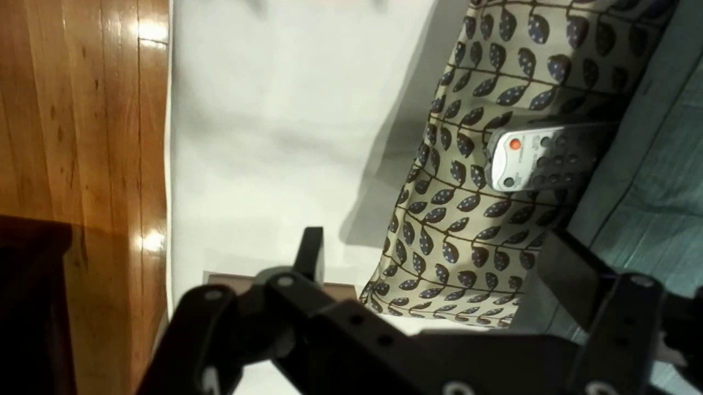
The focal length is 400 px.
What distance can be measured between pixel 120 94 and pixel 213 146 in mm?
599

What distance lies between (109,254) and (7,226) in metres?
0.221

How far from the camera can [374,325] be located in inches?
3.52

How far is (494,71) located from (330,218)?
0.231m

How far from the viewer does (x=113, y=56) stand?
2.670 ft

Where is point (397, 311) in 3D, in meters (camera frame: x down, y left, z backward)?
(0.100, -0.038, -0.358)

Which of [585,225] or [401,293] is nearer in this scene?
[585,225]

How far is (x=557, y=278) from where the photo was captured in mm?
146

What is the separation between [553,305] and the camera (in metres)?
0.235

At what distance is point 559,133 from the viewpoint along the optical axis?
0.271m

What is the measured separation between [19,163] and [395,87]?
0.932 metres

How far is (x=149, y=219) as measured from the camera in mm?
1002

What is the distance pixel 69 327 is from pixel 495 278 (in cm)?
126.7

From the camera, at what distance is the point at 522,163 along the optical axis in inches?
10.89

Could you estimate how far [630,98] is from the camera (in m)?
0.272

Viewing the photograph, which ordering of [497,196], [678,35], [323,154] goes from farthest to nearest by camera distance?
[323,154], [497,196], [678,35]

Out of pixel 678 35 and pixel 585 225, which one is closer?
pixel 678 35

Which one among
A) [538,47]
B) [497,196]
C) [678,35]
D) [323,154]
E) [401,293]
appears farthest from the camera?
[323,154]

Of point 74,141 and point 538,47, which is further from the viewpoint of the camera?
point 74,141

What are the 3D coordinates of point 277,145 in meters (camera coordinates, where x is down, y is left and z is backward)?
(-0.054, 0.078, -0.404)

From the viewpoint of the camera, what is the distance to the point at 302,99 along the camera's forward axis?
1.268 ft

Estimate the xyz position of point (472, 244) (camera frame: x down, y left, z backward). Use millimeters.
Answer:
(36, -93, -318)

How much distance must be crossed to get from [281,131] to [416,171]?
0.146 meters
